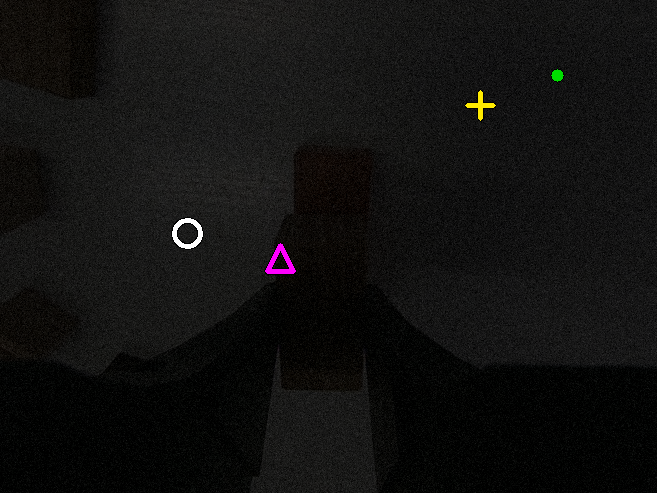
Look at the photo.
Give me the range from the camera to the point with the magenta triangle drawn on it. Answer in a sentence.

The camera is separated from the point with the magenta triangle drawn on it by 12.9 cm.

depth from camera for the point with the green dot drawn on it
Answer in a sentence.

The point with the green dot drawn on it appears at a camera distance of 14.9 cm.

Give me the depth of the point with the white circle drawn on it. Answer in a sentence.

The point with the white circle drawn on it appears at a camera distance of 18.6 cm.

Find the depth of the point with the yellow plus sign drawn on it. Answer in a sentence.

The photo places the point with the yellow plus sign drawn on it at a depth of 15.5 cm.

